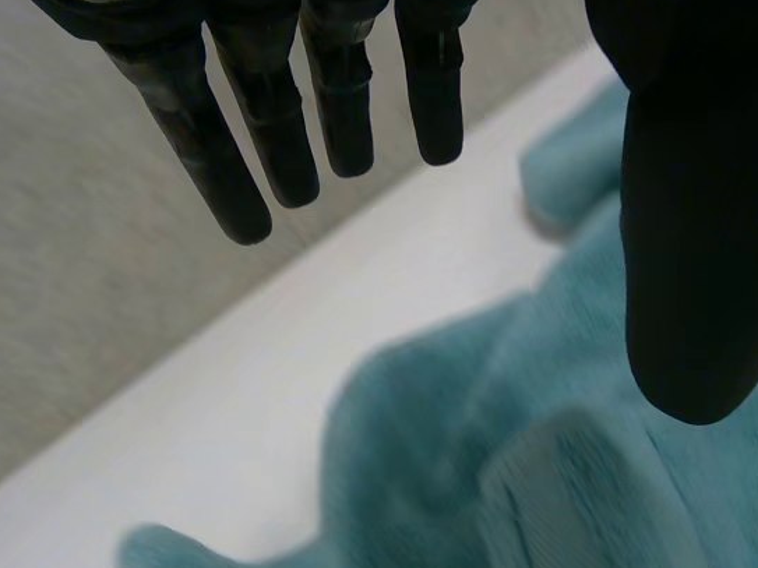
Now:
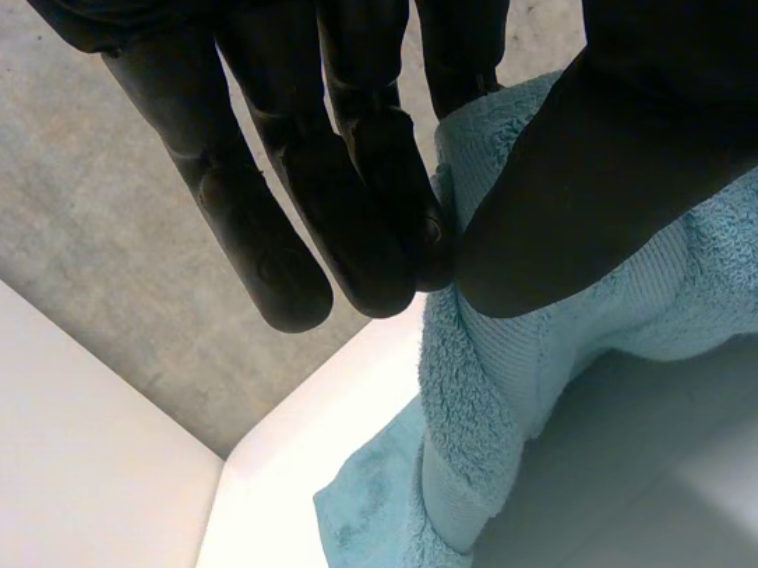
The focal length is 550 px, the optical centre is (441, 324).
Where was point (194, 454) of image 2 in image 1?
out of view
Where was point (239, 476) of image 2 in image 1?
out of view
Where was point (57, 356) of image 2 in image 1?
out of view
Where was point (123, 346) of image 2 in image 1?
out of view
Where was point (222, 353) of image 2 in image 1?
out of view
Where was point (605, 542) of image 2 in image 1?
out of view
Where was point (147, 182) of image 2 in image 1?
out of view
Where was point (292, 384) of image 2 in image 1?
out of view
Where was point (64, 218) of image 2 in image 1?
out of view
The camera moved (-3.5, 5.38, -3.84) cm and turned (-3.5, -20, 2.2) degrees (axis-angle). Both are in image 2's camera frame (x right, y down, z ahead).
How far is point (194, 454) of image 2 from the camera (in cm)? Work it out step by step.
In image 1: out of view, so can't triangulate
Depth by eye ~ 69.2 cm
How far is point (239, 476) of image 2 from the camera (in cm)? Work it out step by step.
In image 1: out of view, so can't triangulate
Depth by eye ~ 64.6 cm
